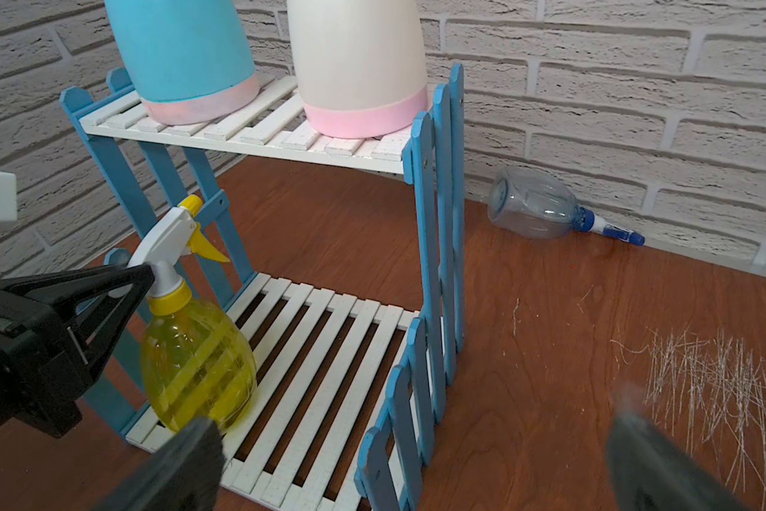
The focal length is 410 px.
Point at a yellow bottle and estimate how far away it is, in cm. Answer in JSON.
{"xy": [198, 363], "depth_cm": 35.1}
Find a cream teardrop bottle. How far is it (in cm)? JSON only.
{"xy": [355, 30], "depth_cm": 23.2}
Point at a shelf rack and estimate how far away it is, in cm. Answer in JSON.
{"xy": [319, 323], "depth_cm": 50.0}
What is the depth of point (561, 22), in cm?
50.4
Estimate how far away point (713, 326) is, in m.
0.46
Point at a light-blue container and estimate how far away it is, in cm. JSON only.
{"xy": [178, 30], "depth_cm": 26.8}
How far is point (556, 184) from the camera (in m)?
0.60
